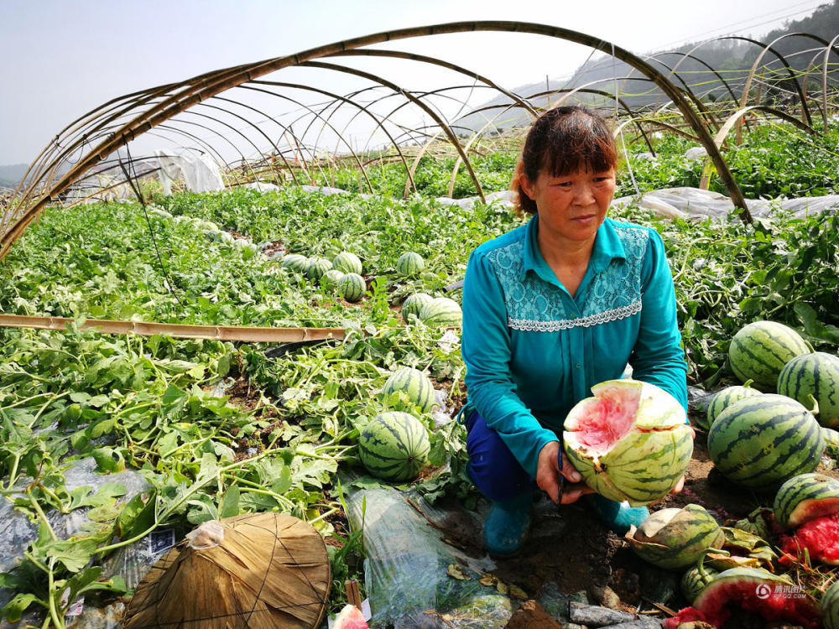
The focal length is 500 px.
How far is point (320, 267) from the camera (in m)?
5.254
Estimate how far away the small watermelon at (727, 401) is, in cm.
226.4
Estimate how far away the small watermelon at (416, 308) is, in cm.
388.5
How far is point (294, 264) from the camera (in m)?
5.574
